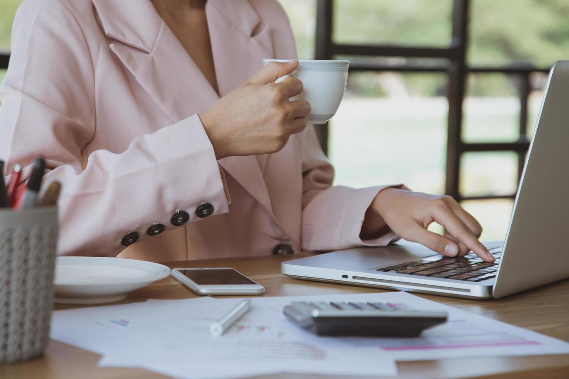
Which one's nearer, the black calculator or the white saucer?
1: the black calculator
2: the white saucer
1: the black calculator
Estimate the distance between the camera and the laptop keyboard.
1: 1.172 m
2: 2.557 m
1: 1.172 m
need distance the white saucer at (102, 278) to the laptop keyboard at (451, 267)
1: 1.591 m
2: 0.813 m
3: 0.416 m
3: 0.416 m
